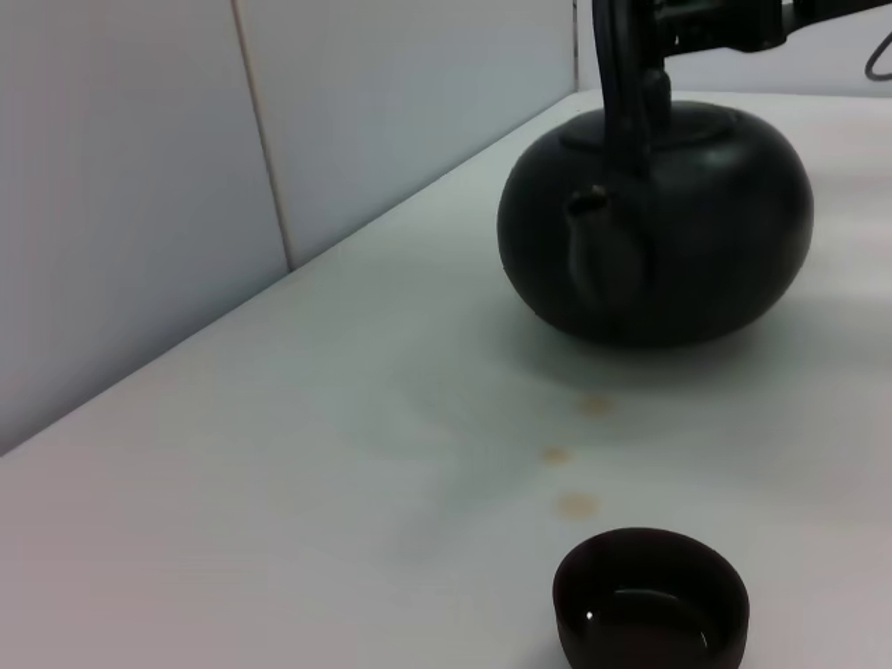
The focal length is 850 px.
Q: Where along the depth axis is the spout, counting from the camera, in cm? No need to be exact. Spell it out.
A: thirty-two centimetres
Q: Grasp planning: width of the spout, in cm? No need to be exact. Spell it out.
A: three centimetres
